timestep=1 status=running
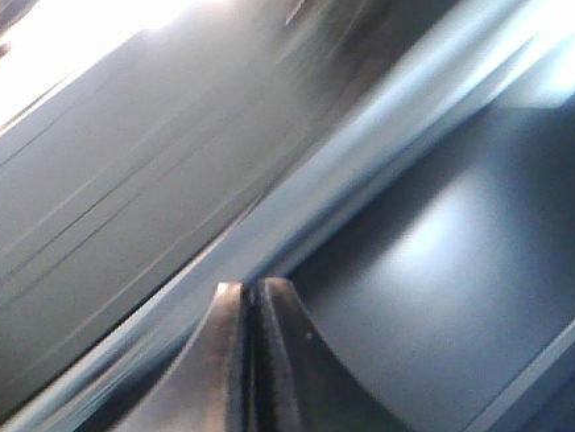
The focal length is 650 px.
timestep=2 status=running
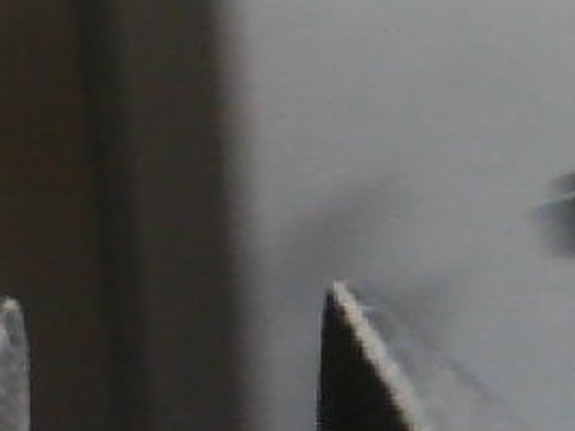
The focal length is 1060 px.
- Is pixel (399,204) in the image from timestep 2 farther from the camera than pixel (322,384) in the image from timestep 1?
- Yes
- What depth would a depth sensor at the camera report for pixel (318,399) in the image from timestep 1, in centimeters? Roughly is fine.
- 8 cm
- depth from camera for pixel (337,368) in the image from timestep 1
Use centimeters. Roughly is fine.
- 9 cm
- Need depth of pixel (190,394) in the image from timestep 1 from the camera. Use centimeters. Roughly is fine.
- 8 cm
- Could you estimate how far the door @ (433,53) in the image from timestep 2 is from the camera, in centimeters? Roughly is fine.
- 70 cm
